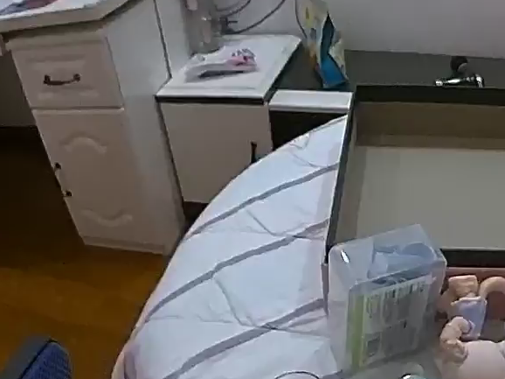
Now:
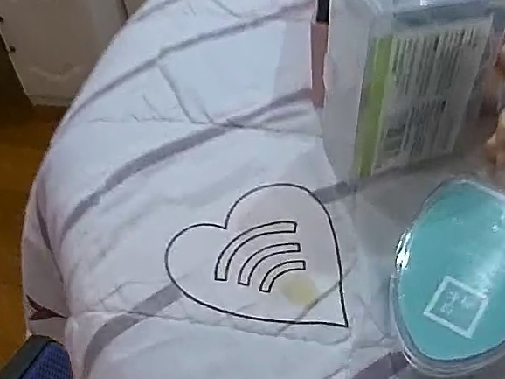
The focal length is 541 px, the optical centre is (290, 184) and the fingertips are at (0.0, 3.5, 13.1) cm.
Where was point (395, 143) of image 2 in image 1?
[374, 348]
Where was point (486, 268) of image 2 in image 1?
out of view
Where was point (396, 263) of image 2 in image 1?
out of view
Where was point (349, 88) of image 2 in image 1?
[340, 318]
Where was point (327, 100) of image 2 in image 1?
[330, 319]
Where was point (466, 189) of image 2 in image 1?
out of view
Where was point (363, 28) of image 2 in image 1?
[345, 290]
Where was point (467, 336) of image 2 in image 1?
out of view
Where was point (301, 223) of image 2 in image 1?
out of view
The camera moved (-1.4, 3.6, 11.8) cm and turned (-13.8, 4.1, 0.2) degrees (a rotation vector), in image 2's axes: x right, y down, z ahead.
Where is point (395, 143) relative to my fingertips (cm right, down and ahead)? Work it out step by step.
In image 1: (374, 348)
Lens distortion: too large to triangulate
Depth by eye: about 20.9 cm
Right of the camera = (x - centre x) * depth / focal length = (395 - 290) * 20.9 / 541 = 4.1 cm
Down from the camera = (y - centre y) * depth / focal length = (143 - 184) * 20.9 / 541 = -1.6 cm
From the fingertips = (right, down, depth) - fingertips = (4.1, -1.6, 20.9) - (0.0, 3.5, 13.1) = (4.1, -5.1, 7.8) cm
If I closed now, would that point be between the fingertips? no
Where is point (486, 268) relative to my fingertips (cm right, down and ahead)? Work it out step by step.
In image 1: out of view, so can't triangulate
Depth by eye: about 16.0 cm
Right of the camera: about 6.1 cm
Down from the camera: about 2.6 cm
From the fingertips = (right, down, depth) - fingertips = (6.1, 2.6, 16.0) - (0.0, 3.5, 13.1) = (6.1, -0.9, 2.9) cm
If I closed now, would that point be between the fingertips? no
